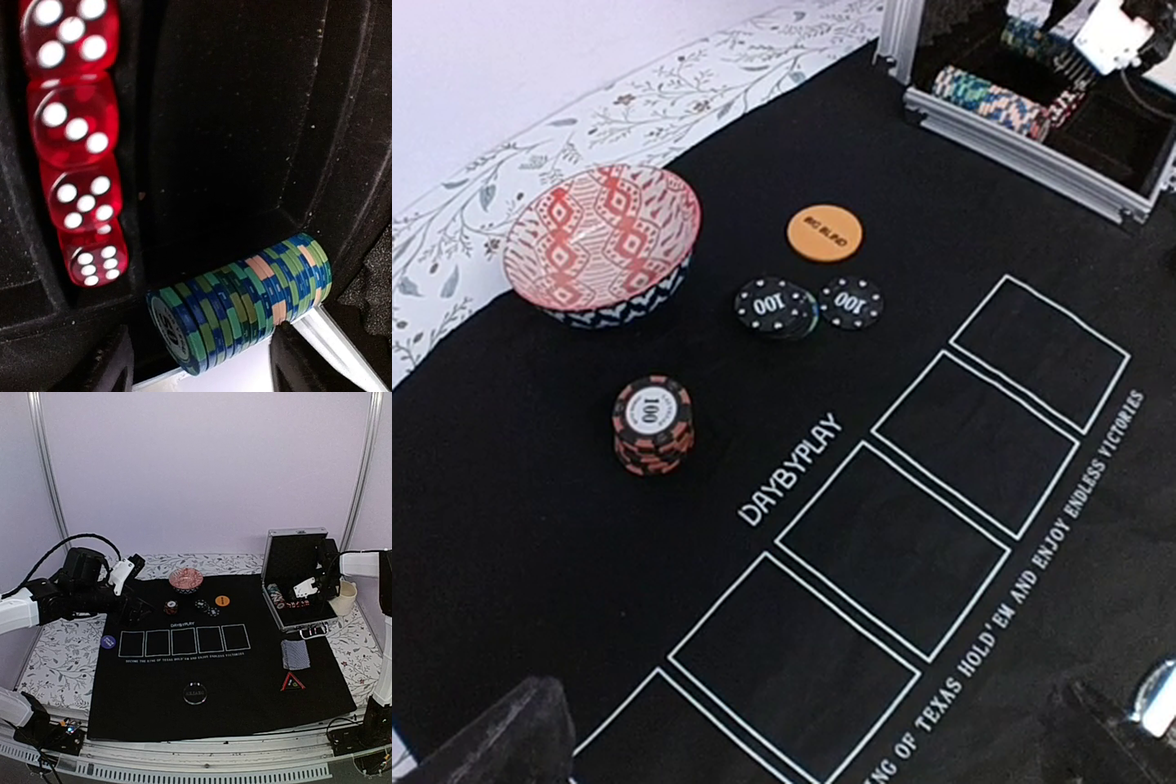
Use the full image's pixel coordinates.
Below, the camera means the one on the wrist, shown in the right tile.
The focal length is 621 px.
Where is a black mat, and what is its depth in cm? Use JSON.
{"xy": [445, 519], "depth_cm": 29.7}
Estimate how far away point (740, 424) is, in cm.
32.9
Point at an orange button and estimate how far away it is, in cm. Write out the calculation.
Pixel: (824, 231)
Opposite edges: (787, 233), (862, 233)
Apparent span = 862 - 787 = 75 px
Real span ≈ 4.8 cm
Distance = focal length × real span / apparent span = 621 × 4.8 / 75 = 39.7 cm
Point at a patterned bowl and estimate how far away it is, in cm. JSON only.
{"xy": [598, 246], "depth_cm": 37.8}
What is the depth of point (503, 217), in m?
0.416
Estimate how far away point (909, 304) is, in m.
0.367
